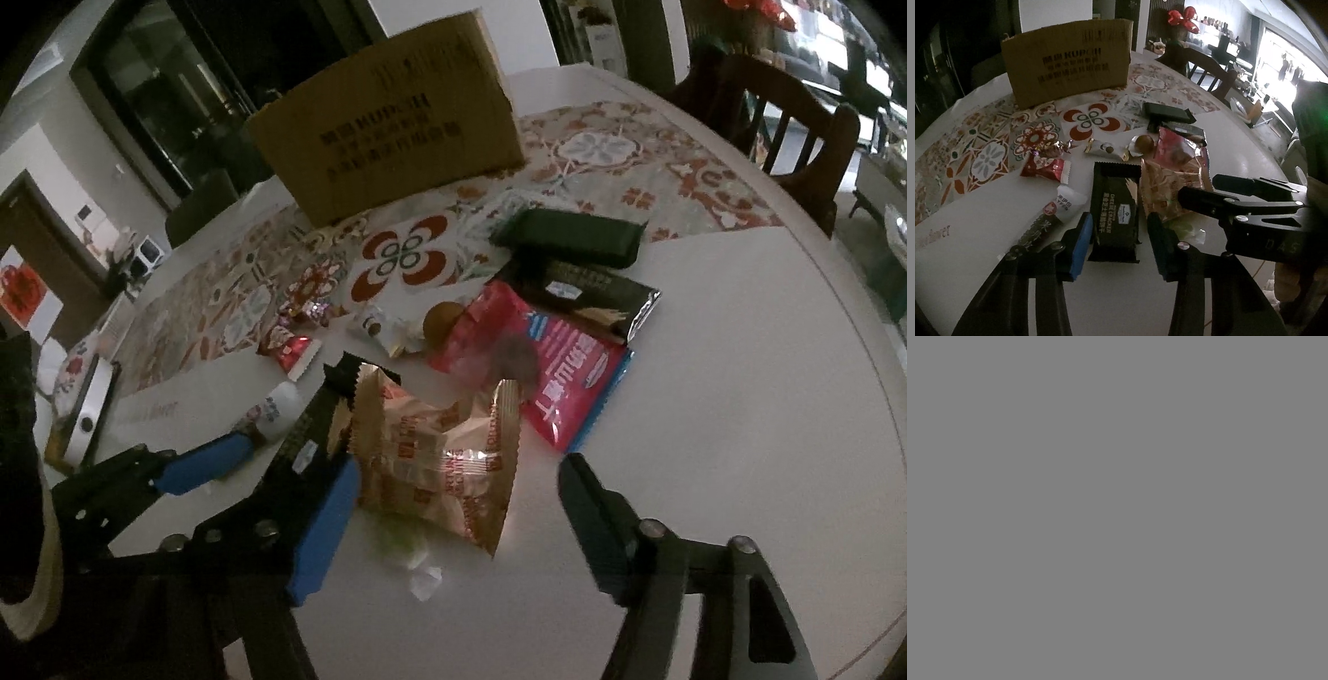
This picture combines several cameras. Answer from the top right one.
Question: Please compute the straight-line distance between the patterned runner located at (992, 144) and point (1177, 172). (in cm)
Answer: Best guess: 27.8 cm.

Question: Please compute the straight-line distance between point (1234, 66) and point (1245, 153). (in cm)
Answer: Best guess: 197.6 cm.

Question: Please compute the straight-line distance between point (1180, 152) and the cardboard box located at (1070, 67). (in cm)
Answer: Best guess: 23.0 cm.

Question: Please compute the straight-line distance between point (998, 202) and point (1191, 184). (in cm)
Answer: Best guess: 21.6 cm.

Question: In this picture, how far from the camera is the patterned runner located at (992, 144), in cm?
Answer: About 20.1 cm.

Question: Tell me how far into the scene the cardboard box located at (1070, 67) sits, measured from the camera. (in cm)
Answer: It's about 22.1 cm away.

